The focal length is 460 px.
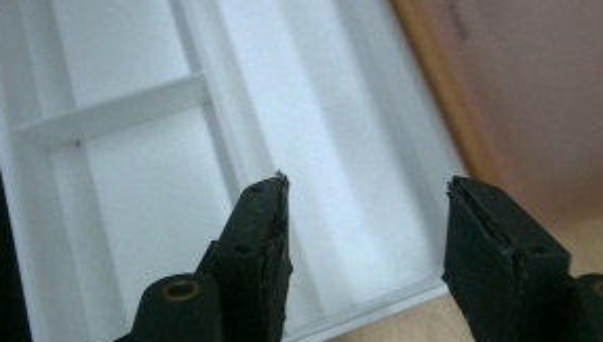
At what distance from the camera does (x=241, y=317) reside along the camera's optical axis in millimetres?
74

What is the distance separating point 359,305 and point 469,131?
0.284 feet

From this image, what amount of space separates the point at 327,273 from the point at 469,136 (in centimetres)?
8.4

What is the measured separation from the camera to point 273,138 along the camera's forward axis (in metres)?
0.202

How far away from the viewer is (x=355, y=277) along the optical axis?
18.4cm

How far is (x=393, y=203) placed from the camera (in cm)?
19.2

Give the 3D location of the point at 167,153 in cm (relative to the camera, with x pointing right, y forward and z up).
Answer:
(-5.7, 20.1, 0.8)

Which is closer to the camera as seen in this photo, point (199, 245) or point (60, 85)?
point (199, 245)

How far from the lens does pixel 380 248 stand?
187 millimetres

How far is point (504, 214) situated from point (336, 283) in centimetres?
11.2

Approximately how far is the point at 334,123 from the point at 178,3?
0.312ft

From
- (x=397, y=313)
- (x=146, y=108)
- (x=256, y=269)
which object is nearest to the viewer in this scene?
(x=256, y=269)

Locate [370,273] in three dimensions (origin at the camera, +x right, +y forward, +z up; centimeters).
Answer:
(2.8, 18.4, -4.2)

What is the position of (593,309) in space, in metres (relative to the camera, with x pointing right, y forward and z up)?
(0.041, 0.061, -0.019)

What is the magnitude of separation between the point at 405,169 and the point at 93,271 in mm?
135

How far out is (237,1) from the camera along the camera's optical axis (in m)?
0.222

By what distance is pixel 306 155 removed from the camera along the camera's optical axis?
19.9 centimetres

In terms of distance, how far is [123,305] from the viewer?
184 mm

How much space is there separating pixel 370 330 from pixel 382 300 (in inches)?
0.50

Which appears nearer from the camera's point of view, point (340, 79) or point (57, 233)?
point (57, 233)

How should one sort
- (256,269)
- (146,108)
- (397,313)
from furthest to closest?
(146,108) > (397,313) > (256,269)

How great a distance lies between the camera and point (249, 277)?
0.239ft

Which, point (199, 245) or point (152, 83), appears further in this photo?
point (152, 83)
